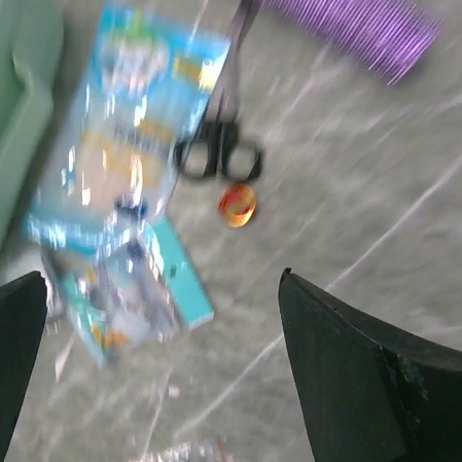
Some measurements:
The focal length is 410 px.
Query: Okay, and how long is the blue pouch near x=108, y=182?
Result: 182 millimetres or so.
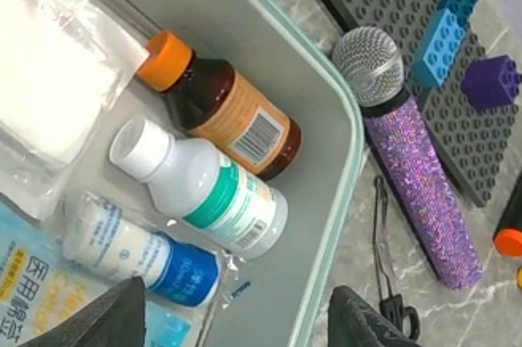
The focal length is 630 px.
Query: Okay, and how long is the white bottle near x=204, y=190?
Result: 106 millimetres or so.
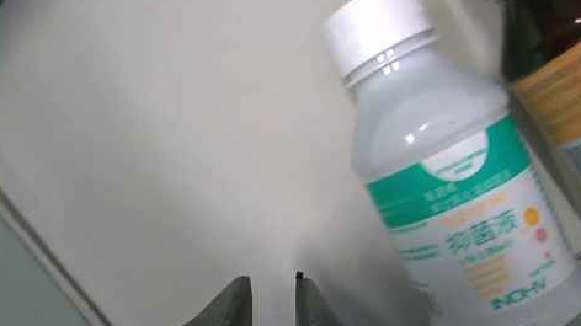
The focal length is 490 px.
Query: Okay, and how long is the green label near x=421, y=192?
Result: 41 millimetres or so.
